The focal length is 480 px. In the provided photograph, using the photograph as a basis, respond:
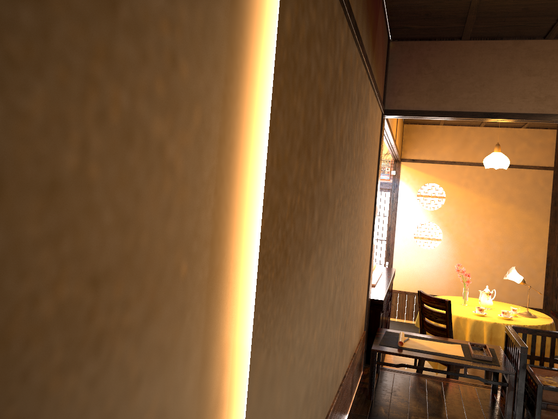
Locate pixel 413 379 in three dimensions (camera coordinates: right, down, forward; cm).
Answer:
(101, 139, 364)

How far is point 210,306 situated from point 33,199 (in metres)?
0.54

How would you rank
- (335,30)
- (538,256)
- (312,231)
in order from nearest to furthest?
(312,231) → (335,30) → (538,256)

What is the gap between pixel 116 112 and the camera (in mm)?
612

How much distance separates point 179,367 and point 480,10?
10.2 ft

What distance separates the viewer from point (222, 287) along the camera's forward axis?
3.38ft

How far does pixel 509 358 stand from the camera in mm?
3331

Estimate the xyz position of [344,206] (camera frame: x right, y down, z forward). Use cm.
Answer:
(30, 5, 223)

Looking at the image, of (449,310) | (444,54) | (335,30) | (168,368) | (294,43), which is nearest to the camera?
(168,368)

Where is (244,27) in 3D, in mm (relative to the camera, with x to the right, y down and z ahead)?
(-73, -361, 1040)

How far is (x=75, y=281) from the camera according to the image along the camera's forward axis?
0.56 m

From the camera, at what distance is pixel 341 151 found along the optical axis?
204 centimetres

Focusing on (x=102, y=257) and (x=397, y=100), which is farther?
(x=397, y=100)

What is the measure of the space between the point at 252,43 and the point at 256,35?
1.3 inches

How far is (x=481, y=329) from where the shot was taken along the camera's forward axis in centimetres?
471

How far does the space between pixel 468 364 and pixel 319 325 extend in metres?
1.69

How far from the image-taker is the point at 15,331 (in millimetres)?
478

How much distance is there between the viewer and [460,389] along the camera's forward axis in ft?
11.5

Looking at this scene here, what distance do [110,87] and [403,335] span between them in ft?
10.8

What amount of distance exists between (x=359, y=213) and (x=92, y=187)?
2.35m

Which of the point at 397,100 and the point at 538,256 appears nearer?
the point at 397,100

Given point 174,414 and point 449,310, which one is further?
point 449,310

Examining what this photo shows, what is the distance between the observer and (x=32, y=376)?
51 cm
